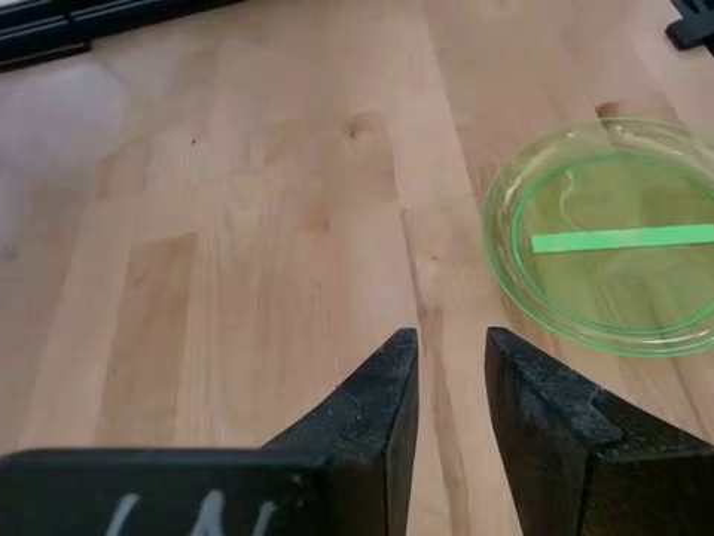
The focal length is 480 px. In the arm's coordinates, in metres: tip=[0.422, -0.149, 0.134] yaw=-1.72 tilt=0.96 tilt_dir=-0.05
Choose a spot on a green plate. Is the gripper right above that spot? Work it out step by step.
Green plate: at (637, 231)
Going straight down, the gripper lands at: (472, 480)
Error right in the image ≈ 0.101 m
Error up in the image ≈ 0.125 m
Image right, in the arm's axes = (cos(yaw), sin(yaw)) = (cos(-1.72), sin(-1.72)) = (-0.149, -0.989)
Image up, in the arm's axes = (-sin(yaw), cos(yaw)) = (0.989, -0.149)
Move = error right × image right + error up × image up = 0.101 × (-0.149, -0.989) + 0.125 × (0.989, -0.149) = (0.109, -0.119) m
Goal = tip + move = (0.422, -0.149) + (0.109, -0.119) = (0.531, -0.268) m
Distance to move = √(0.109² + (-0.119)²) = 0.161 m
Lined up (within 0.02 m)? 0.161 ≥ 0.02, so no
